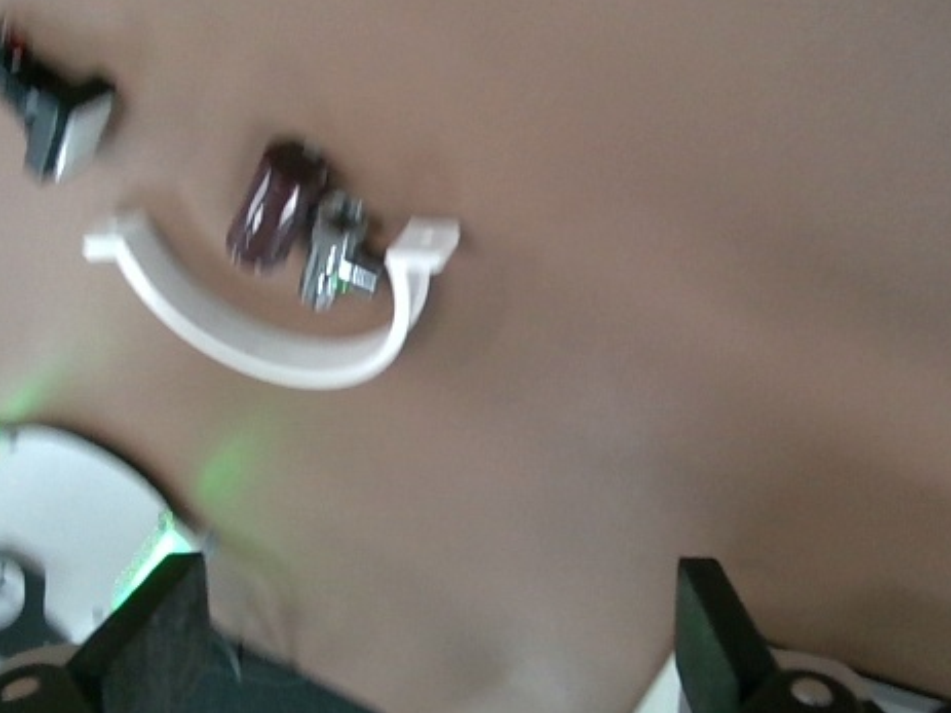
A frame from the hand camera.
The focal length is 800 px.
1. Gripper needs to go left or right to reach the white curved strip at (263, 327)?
Left, that's it.
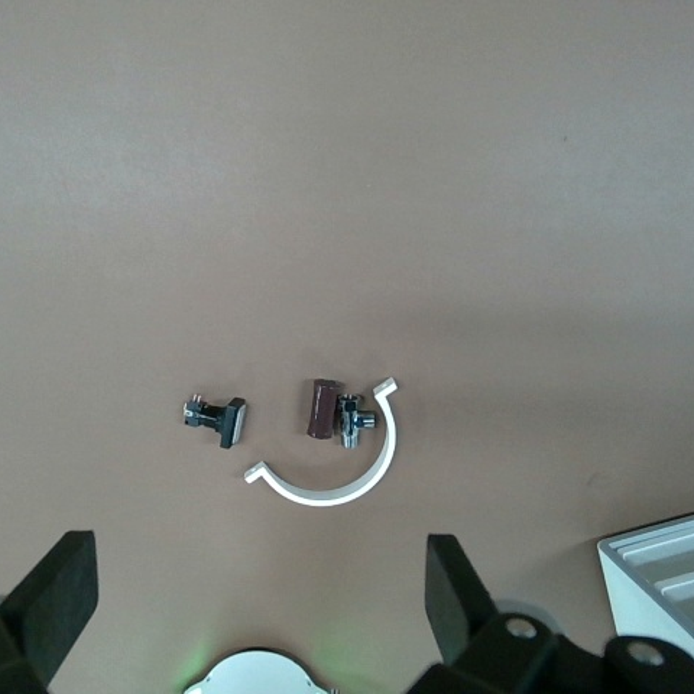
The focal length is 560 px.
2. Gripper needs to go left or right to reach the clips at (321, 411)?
Right, that's it.
